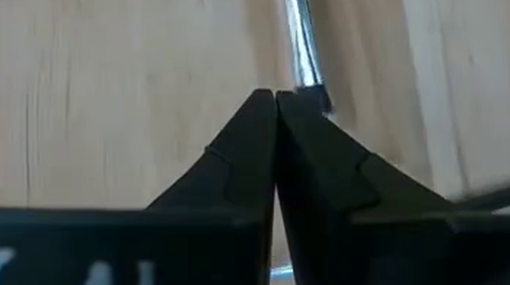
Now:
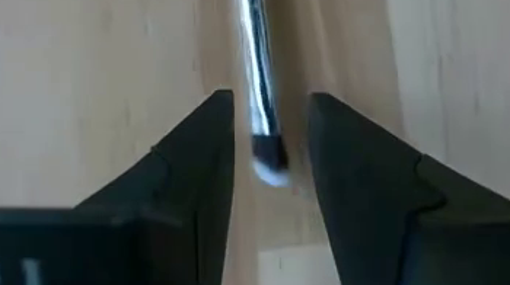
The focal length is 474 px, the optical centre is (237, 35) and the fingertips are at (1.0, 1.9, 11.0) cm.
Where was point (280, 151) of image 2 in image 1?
[325, 98]
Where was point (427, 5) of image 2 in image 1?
out of view
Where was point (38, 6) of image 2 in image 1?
out of view
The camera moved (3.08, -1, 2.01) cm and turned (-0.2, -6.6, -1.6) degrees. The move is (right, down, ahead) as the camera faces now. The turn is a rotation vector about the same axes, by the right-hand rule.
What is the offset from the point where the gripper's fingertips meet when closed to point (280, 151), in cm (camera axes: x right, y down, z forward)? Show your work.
Match in image 1: (325, 98)
Lens distortion: small
Corrected for the turn = (325, 98) rotated by (0.2, 6.6, 1.6) degrees = (381, 101)
Disparity in x = 381 − 280 = 101 px
Pixels from centre = 381 − 237 = 144 px
Depth = (focal length × move right − pixels from centre × move ahead) ÷ disparity = (474 × 3.08 − 144 × 2.01) ÷ 101 = (1459.92 − 289.44) ÷ 101 = 1170.48 ÷ 101 = 11.6 cm
Right of the camera = (x − centre x) × depth ÷ focal length = (280 − 237) × 11.6 ÷ 474 = 1.1 cm
Down from the camera = (y − centre y) × depth ÷ focal length = (151 − 35) × 11.6 ÷ 474 = 2.8 cm
Offset = (right, down, depth) − fingertips = (1.1, 2.8, 11.6) − (1.0, 1.9, 11.0) = (0.1, 0.9, 0.6) cm
Would the fingertips close on that exact spot? maybe
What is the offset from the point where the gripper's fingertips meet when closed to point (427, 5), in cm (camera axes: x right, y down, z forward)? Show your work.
Match in image 1: out of view, so can't triangulate
Depth ≈ 13.1 cm
Right of the camera = (x − centre x) × depth ÷ focal length = (427 − 237) × 13.1 ÷ 474 = 5.3 cm
Down from the camera = (y − centre y) × depth ÷ focal length = (5 − 35) × 13.1 ÷ 474 = -0.8 cm
Offset = (right, down, depth) − fingertips = (5.3, -0.8, 13.1) − (1.0, 1.9, 11.0) = (4.3, -2.7, 2.1) cm
Would the fingertips close on that exact spot? no
